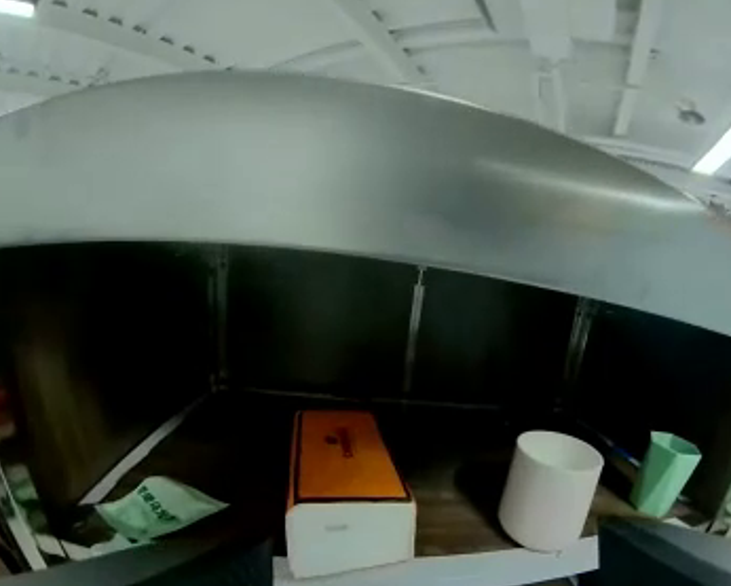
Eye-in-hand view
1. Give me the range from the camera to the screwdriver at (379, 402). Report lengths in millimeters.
No screwdriver visible
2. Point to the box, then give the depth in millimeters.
(347, 485), 197 mm
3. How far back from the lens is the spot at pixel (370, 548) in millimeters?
181 mm
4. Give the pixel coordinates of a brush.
Not in the image
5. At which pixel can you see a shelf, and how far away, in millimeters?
(438, 576), 185 mm
